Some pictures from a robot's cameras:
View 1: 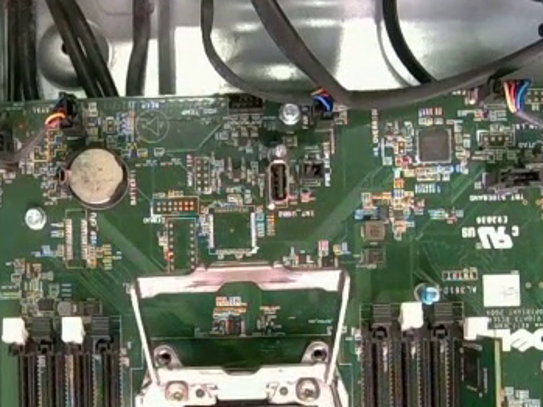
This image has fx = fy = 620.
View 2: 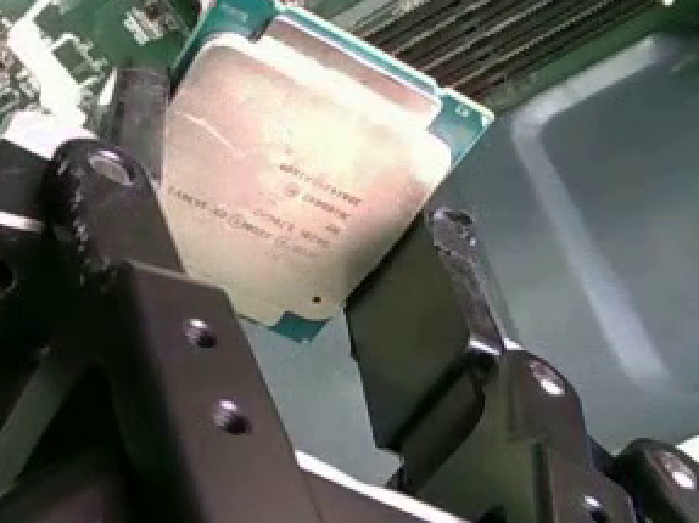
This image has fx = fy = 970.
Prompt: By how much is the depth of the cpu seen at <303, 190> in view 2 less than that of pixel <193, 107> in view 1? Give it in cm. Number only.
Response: 8.0

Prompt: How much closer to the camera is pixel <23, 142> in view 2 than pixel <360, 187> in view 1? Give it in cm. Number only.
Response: 11.4

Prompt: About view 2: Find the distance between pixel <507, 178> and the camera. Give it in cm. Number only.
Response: 29.5

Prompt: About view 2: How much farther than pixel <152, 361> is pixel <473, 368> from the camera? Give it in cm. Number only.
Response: 5.0

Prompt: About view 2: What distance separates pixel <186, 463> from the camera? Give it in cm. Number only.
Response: 7.2

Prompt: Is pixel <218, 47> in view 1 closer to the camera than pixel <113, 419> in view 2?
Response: No.

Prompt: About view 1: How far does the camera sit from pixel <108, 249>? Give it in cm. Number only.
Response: 22.1

